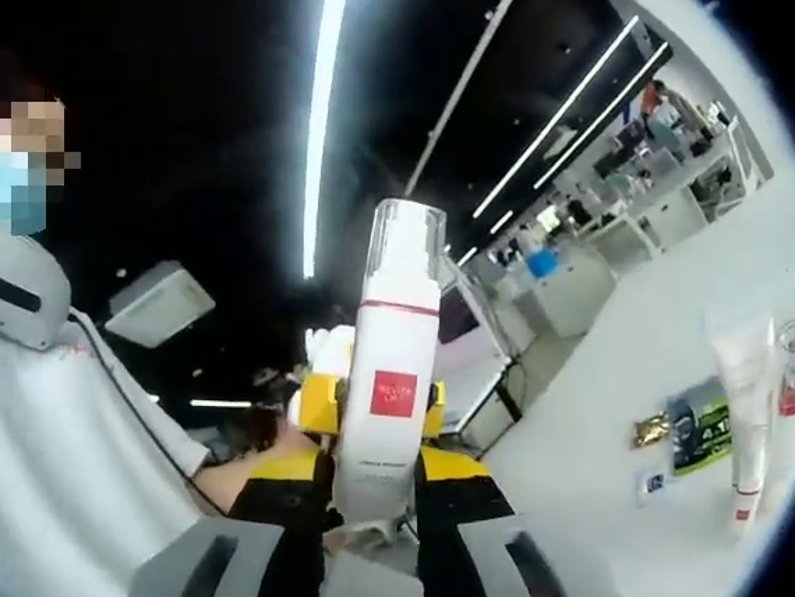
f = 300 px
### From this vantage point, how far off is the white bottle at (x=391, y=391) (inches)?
3.9in, roughly.

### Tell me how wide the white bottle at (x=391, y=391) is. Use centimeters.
The white bottle at (x=391, y=391): about 2.8cm.

